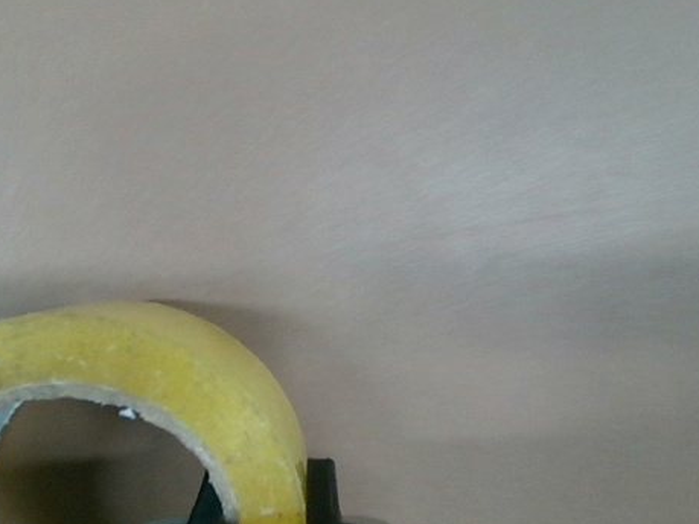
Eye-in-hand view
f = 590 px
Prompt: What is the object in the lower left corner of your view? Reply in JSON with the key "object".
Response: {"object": "roll of yellow tape"}

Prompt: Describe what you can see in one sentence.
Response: A roll of yellow tape, partly out of view, sits at the lower left on a plain greyish-beige surface, with dark parts showing beside and inside it at the bottom edge.

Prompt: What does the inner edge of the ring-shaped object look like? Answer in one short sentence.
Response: It has a rough, greyish-white rim that looks like worn cardboard.

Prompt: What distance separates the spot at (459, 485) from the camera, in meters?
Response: around 0.194 m

